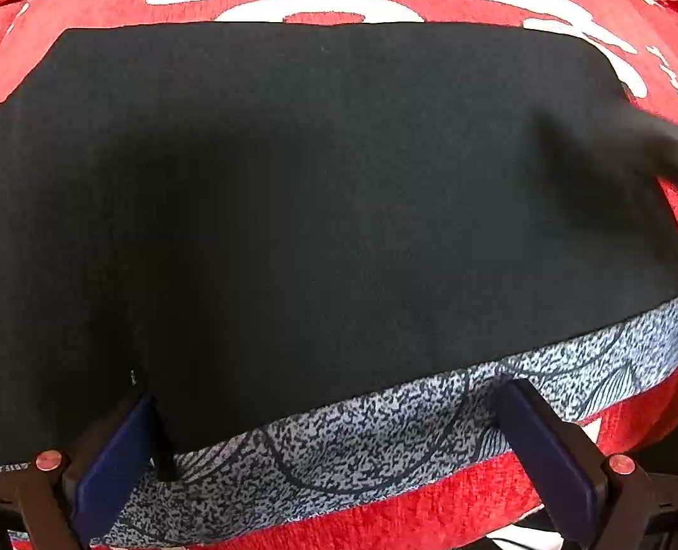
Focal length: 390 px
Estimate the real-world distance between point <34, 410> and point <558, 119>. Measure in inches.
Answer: 8.8 inches
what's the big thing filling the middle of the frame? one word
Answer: Fabric
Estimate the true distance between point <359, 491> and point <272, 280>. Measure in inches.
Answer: 2.8 inches
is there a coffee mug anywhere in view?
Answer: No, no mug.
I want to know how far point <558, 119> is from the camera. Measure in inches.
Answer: 5.3 inches
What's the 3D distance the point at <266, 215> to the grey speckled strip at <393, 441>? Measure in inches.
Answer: 3.0 inches
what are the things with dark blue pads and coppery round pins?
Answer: Those are the gripper's fingers.
